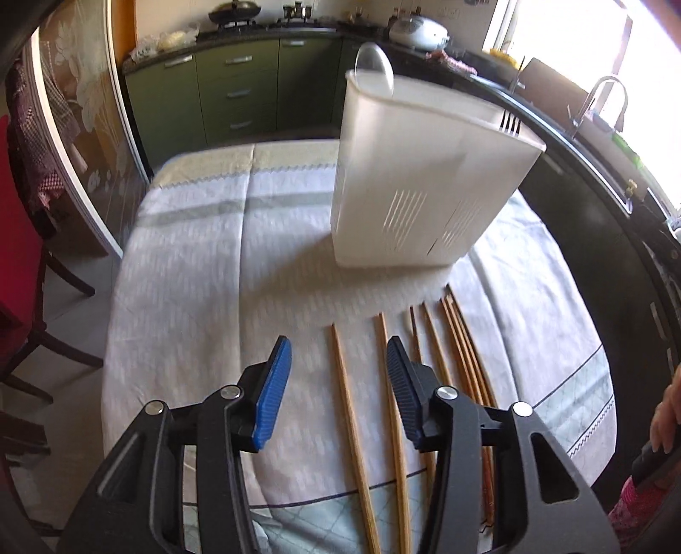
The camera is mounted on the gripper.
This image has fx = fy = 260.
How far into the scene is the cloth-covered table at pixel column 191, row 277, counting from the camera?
roughly 214mm
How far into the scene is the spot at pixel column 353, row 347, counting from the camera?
roughly 202mm
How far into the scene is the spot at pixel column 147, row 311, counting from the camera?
roughly 190mm
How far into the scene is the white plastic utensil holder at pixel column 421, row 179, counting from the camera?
roughly 152mm
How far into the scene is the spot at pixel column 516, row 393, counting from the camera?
roughly 191mm
